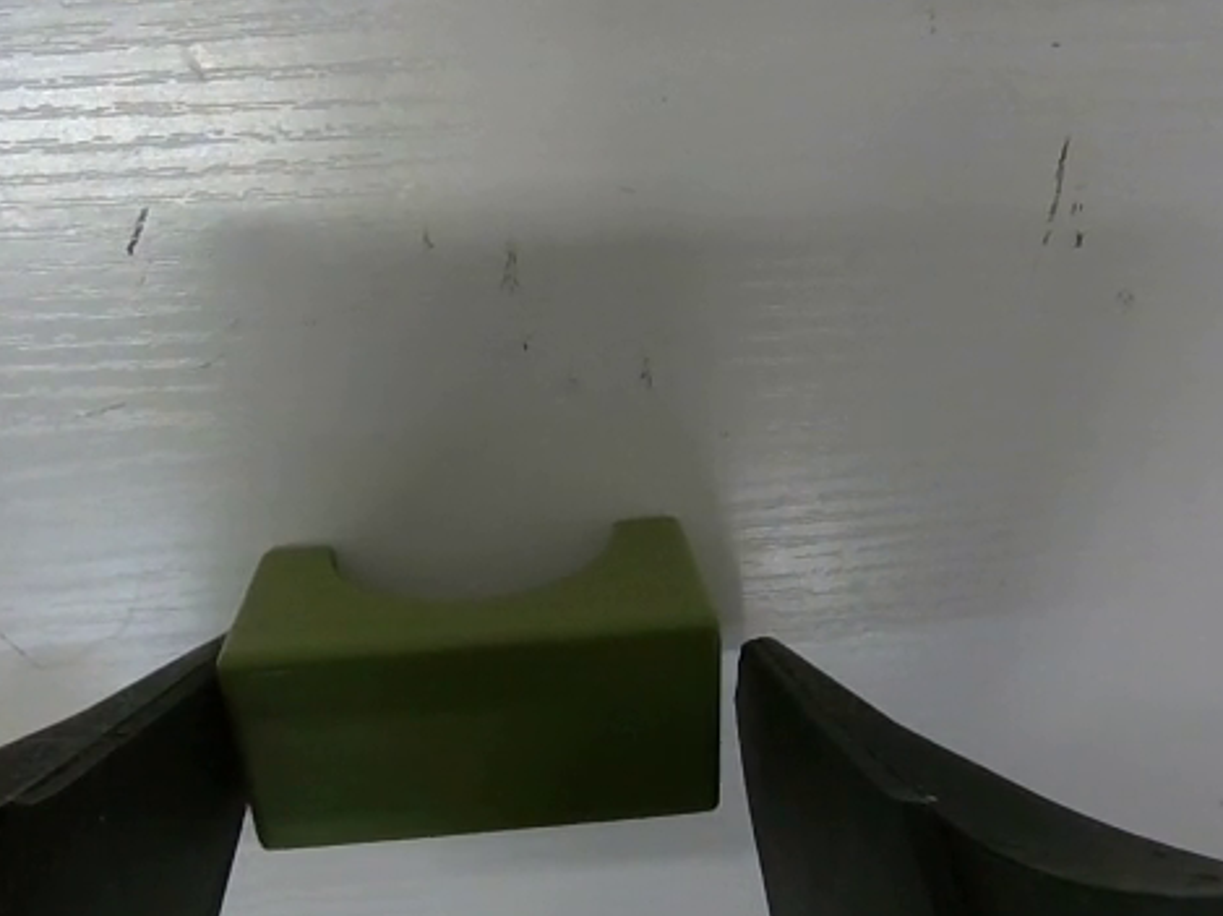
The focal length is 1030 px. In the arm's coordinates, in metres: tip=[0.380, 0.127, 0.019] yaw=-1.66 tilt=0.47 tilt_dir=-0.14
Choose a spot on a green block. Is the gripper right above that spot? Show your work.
Green block: at (468, 687)
Going straight down, the gripper lands at: (496, 659)
Error right in the picture ≈ -0.003 m
Error up in the picture ≈ 0.011 m, after correcting for the viewing angle (in raw pixels, the point is below the landing spot)
Picture right, in the arm's axes = (cos(yaw), sin(yaw)) = (cos(-1.66), sin(-1.66)) = (-0.089, -0.996)
Picture up, in the arm's axes = (-sin(yaw), cos(yaw)) = (0.996, -0.089)
Move = error right * picture right + error up * picture up = -0.003 * (-0.089, -0.996) + 0.011 * (0.996, -0.089) = (0.011, 0.002) m
Target = tip + move = (0.380, 0.127) + (0.011, 0.002) = (0.391, 0.129) m
Length of the move = sqrt(0.011^2 + 0.002^2) = 0.011 m
Lined up (within 0.02 m)? 0.011 < 0.02, so yes
